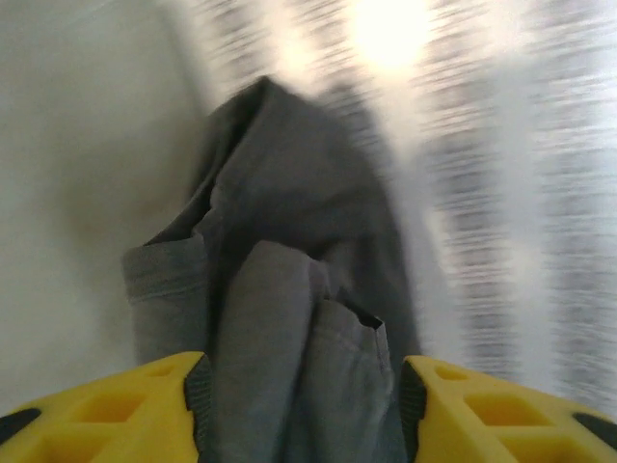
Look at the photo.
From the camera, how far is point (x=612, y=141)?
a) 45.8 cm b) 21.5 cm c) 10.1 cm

a)

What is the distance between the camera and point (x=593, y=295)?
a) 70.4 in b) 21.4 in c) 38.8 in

b)

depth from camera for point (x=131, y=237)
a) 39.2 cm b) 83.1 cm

a)

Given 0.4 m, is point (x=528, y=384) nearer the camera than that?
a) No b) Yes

a)

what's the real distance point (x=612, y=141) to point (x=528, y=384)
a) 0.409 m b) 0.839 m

a)

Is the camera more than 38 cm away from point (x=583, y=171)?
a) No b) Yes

b)

